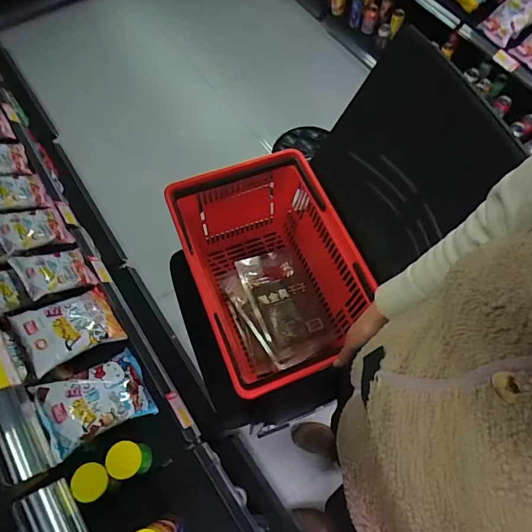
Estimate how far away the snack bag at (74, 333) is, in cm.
98.9
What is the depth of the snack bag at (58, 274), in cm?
105.6
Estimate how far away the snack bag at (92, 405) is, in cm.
91.8
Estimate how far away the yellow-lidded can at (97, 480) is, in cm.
85.0
